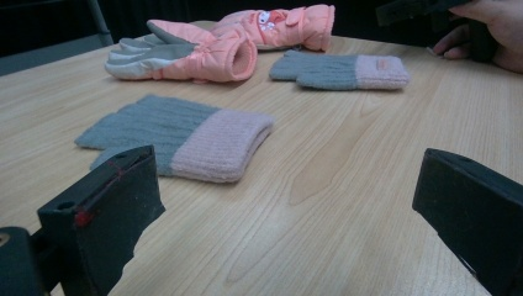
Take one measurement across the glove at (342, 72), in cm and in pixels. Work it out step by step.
Physical span ≈ 15.1 cm
Endpoints: (272, 68), (408, 76)
Span in the image = √((408 − 272)² + (76 − 68)²) = 136 px
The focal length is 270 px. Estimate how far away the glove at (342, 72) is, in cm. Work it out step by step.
Distance = focal length × physical span ÷ span in the image = 270 × 15.1 ÷ 136 = 30.0 cm
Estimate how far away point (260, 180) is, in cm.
18.7
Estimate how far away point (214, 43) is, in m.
0.31
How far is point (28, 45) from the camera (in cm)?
88.0
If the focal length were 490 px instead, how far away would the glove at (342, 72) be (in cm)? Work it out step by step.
Distance = focal length × physical span ÷ span in the image = 490 × 15.1 ÷ 136 = 54.4 cm
